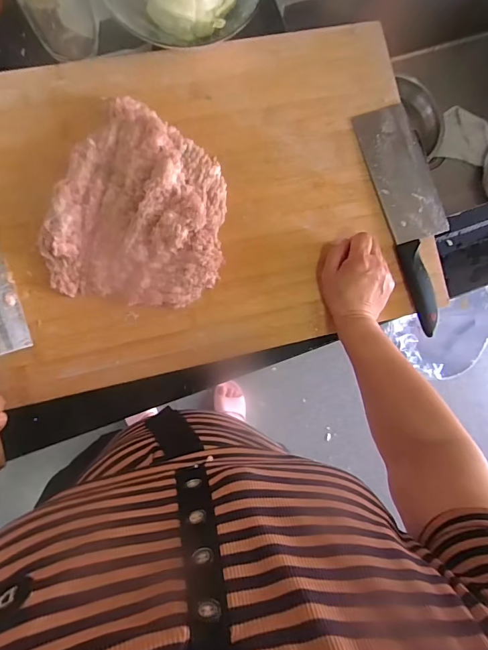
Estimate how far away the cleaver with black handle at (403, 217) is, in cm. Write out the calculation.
Opposite edges: (359, 114), (432, 334)
Real span ≈ 30.1 cm
Apparent span = √((432 - 359)² + (334 - 114)²) = 232 px
Focal length ≈ 400 px
Depth = focal length · real span / apparent span = 400 · 30.1 / 232 = 51.9 cm
